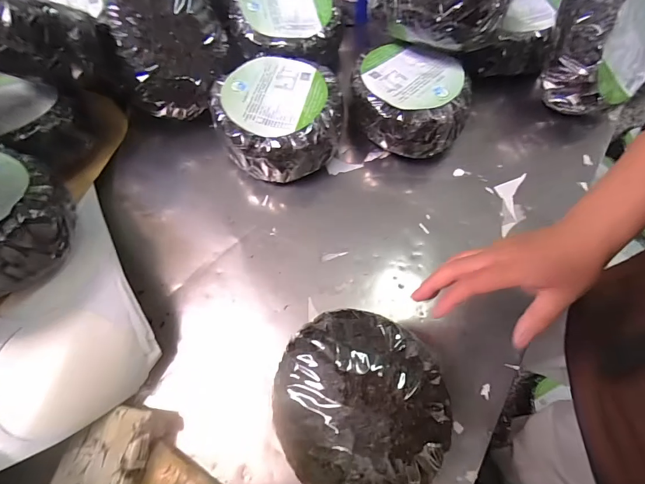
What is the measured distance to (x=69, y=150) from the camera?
0.54 meters

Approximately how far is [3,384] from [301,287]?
1.153 feet

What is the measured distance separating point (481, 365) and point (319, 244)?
27.2 cm

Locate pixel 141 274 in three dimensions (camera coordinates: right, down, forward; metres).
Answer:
(-0.264, 0.048, 0.527)

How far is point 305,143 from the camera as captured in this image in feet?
1.67

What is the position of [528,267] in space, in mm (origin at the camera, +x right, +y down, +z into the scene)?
(169, 21, 297)

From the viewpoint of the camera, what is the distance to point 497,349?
0.48m

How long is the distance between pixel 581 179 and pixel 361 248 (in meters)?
0.38

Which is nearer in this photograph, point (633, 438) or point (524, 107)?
point (633, 438)

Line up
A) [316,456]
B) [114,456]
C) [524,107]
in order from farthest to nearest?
[524,107], [114,456], [316,456]

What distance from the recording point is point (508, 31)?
1.948ft

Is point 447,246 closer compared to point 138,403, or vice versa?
point 138,403

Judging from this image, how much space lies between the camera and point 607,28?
0.48m

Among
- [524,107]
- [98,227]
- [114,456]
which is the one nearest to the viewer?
[114,456]

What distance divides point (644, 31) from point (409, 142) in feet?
1.24

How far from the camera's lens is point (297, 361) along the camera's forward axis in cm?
38.5

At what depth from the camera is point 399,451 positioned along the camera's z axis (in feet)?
1.16

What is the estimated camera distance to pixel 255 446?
0.46 metres

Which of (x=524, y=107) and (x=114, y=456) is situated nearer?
(x=114, y=456)

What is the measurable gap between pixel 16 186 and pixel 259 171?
0.965ft

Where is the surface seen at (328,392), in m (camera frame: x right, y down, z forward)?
(0.006, 0.154, 0.371)

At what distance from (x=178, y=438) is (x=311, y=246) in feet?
0.99

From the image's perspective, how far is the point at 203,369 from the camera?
0.49 metres
